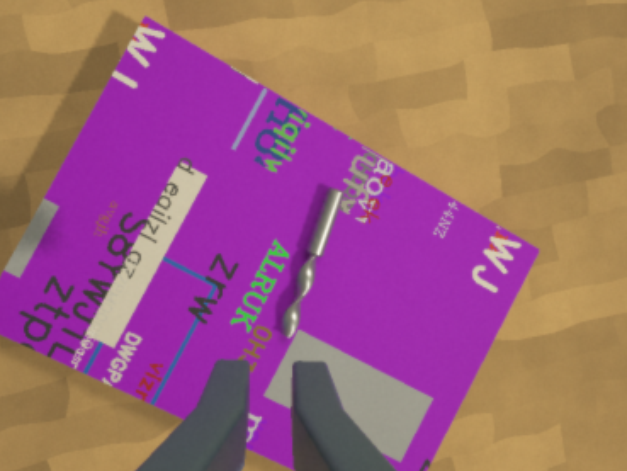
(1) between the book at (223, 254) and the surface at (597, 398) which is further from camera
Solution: surface at (597, 398)
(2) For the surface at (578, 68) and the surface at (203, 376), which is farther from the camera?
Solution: surface at (578, 68)
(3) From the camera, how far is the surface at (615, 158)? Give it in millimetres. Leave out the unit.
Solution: 344
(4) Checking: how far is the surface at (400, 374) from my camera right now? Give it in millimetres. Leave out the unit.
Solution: 299
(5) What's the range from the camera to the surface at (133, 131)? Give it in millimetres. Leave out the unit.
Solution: 262
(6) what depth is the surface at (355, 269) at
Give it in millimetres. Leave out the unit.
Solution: 291
